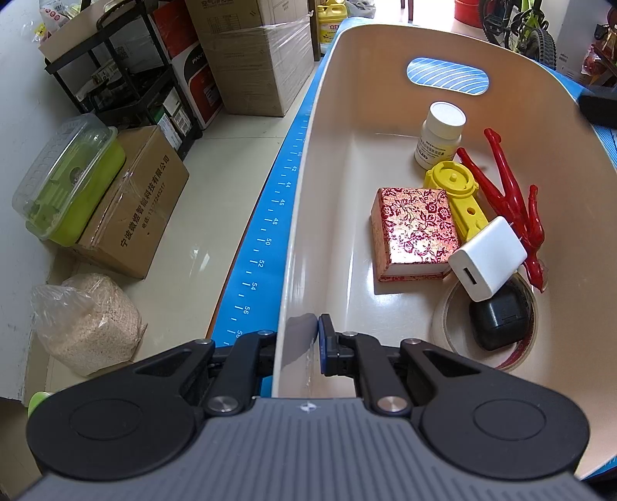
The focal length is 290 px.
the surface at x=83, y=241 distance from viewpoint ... 52.9 cm
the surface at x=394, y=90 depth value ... 22.5 cm
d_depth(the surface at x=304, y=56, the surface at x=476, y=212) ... 72.1 cm
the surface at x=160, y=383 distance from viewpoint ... 6.3 cm
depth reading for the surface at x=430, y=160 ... 22.9 cm
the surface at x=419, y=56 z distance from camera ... 19.1 cm
